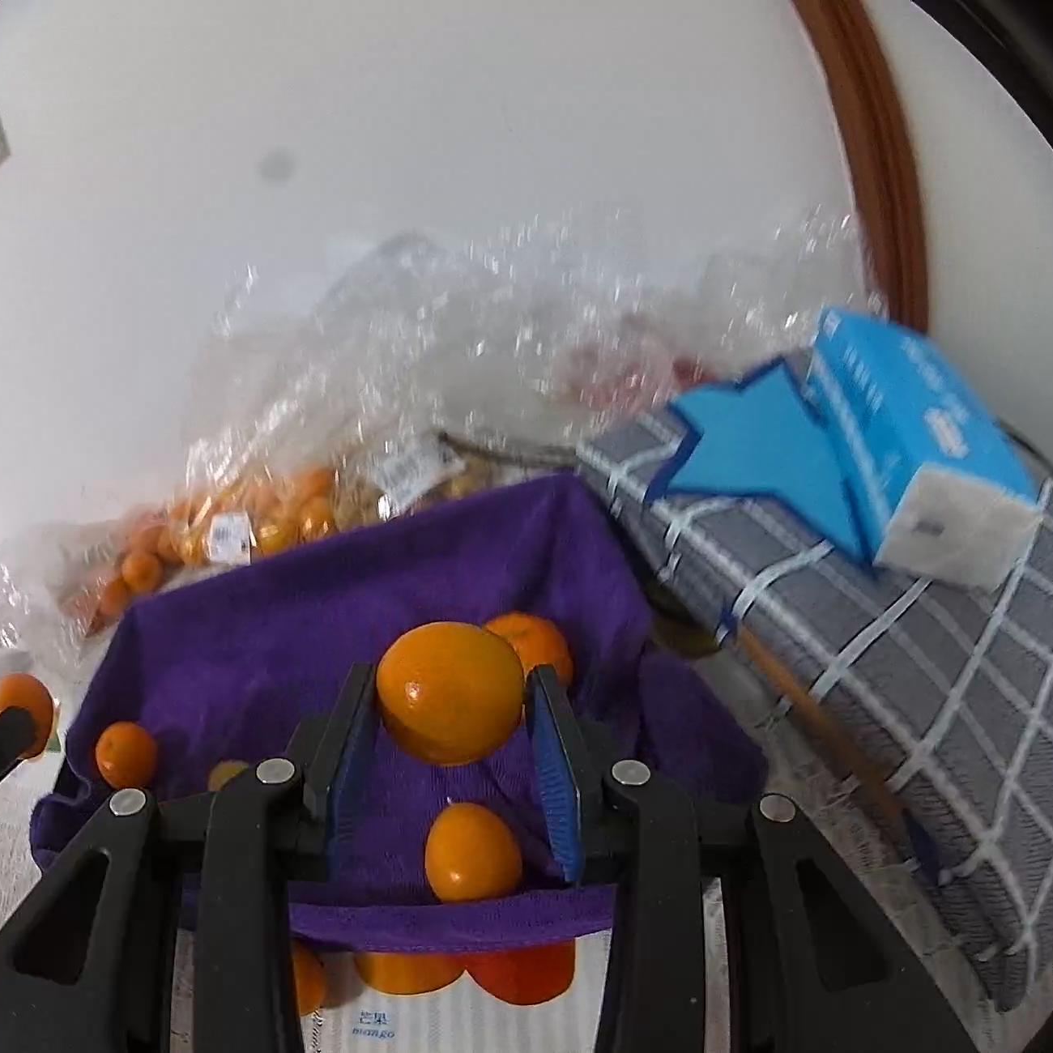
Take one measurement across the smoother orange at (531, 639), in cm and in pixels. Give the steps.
Physical span ≈ 3.6 cm
Endpoints: (508, 613), (569, 683)
Span in pixels = sqrt((569 - 508)^2 + (683 - 613)^2) = 93 px
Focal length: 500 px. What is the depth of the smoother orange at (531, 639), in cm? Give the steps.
Distance = focal length * physical span / span in pixels = 500 * 3.6 / 93 = 19.4 cm
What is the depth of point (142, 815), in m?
0.060
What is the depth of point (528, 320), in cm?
33.5
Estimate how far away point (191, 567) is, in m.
0.392
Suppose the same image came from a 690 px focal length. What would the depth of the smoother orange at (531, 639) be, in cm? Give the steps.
Distance = focal length * physical span / span in pixels = 690 * 3.6 / 93 = 26.7 cm
